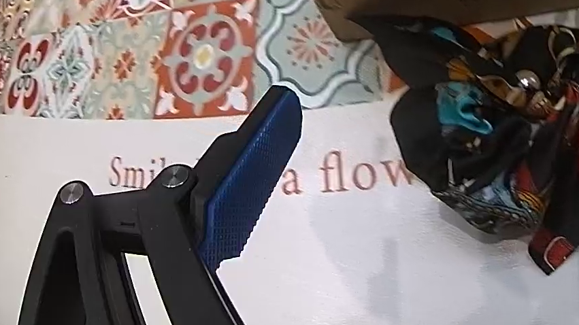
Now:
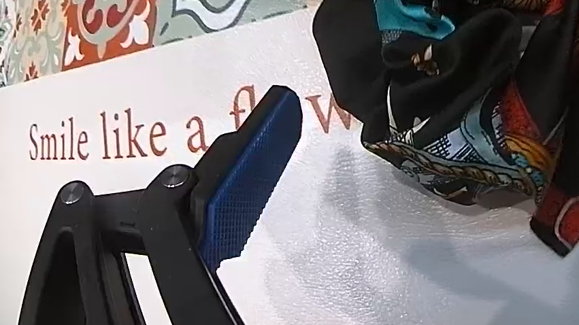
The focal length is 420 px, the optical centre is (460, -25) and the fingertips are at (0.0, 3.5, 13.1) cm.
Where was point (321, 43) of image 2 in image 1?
[396, 127]
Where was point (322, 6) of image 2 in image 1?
[398, 102]
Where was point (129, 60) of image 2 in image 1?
[226, 120]
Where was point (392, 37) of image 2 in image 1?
[450, 128]
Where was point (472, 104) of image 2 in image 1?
[499, 171]
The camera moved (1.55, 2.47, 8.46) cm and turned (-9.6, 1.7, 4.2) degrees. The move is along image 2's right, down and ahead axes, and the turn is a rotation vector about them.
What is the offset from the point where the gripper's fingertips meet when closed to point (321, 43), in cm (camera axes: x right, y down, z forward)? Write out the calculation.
Match in image 1: (396, 127)
Lens distortion: small
With the camera's turn undone = (396, 127) rotated by (9.6, -1.7, -4.2) degrees = (395, 56)
Disparity in x = 395 − 321 = 74 px
Pixels from centre = 395 − 460 = -65 px
Depth = (focal length × move right − pixels from centre × move ahead) ÷ disparity = (420 × 1.55 − (-65) × 8.46) ÷ 74 = (651 − (-549.9)) ÷ 74 = 1200.9 ÷ 74 = 16.2 cm
Right of the camera ≈ -5.6 cm
Down from the camera ≈ 2.8 cm
Offset = (right, down, depth) − fingertips = (-5.6, 2.8, 16.2) − (0.0, 3.5, 13.1) = (-5.6, -0.7, 3.1) cm
Between the fingers? no
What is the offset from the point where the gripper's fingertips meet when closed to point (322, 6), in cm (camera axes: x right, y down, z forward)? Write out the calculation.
Match in image 1: (398, 102)
Lens distortion: small
With the camera's turn undone = (398, 102) rotated by (9.6, -1.7, -4.2) degrees = (394, 33)
Disparity in x = 394 − 322 = 72 px
Pixels from centre = 394 − 460 = -66 px
Depth = (focal length × move right − pixels from centre × move ahead) ÷ disparity = (420 × 1.55 − (-66) × 8.46) ÷ 72 = (651 − (-558.36)) ÷ 72 = 1209.36 ÷ 72 = 16.8 cm
Right of the camera ≈ -5.8 cm
Down from the camera ≈ 1.3 cm
Offset = (right, down, depth) − fingertips = (-5.8, 1.3, 16.8) − (0.0, 3.5, 13.1) = (-5.8, -2.2, 3.7) cm
Between the fingers? no
